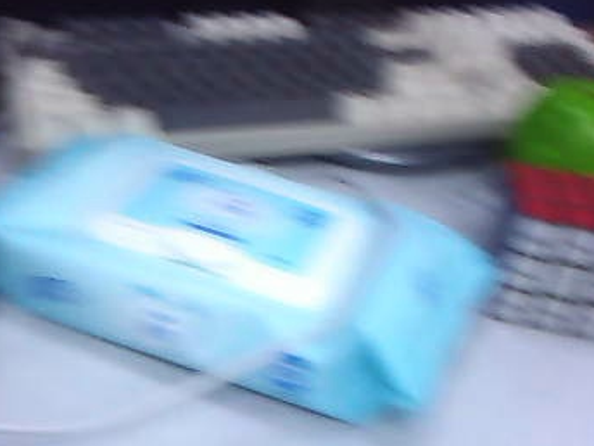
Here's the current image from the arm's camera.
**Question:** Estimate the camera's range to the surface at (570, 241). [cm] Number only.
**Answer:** 36.0

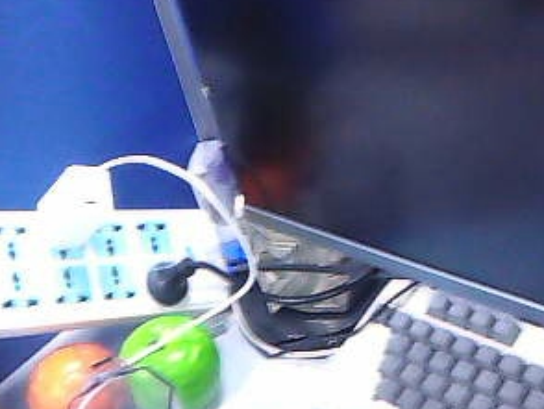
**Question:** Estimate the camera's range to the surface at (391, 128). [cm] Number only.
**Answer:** 44.8

